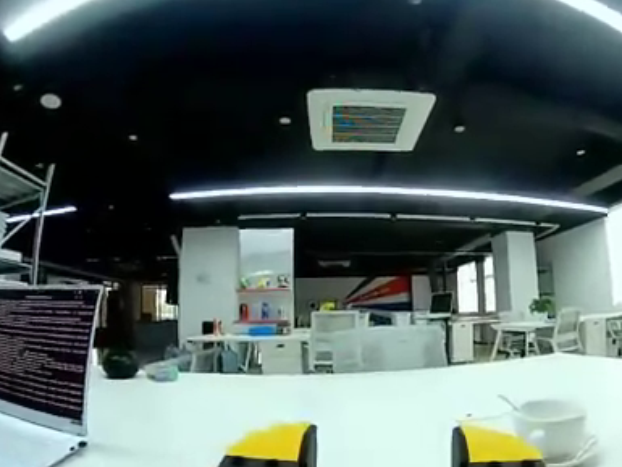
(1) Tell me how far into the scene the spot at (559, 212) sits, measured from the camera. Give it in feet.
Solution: 15.8
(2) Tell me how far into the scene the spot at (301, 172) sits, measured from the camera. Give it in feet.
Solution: 12.9
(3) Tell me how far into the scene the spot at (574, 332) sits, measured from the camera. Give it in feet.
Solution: 9.9
